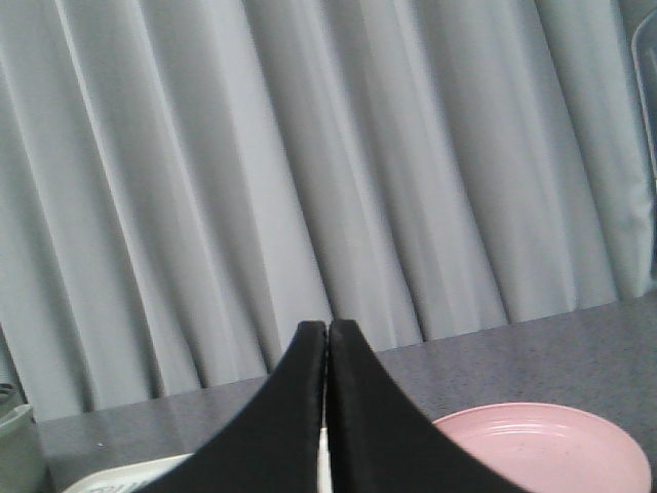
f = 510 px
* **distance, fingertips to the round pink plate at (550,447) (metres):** 0.388
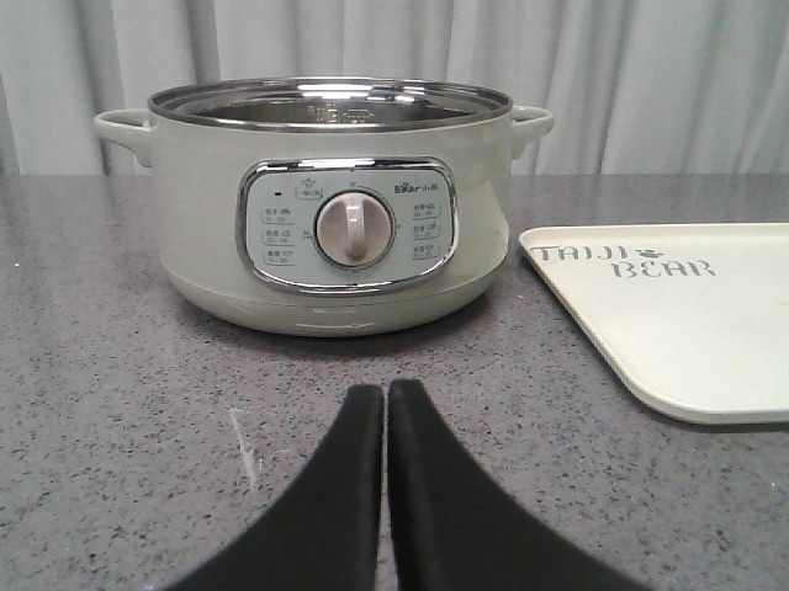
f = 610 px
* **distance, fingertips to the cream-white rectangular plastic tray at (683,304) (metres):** 0.363
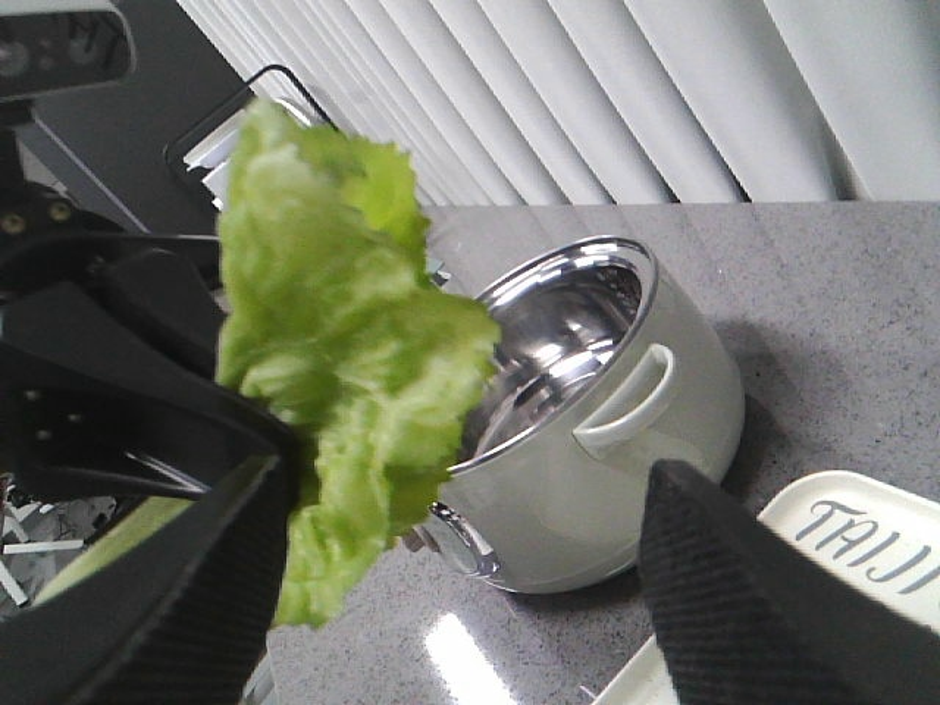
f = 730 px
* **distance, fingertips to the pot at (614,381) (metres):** 0.303
